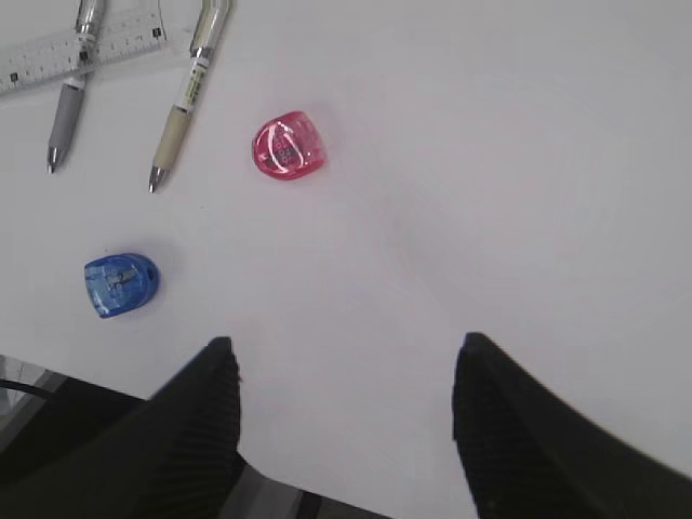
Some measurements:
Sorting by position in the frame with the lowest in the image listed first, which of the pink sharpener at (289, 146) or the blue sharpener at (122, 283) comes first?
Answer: The blue sharpener
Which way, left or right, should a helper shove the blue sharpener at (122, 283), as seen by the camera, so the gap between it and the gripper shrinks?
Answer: Right
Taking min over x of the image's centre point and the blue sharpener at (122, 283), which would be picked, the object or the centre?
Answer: The object
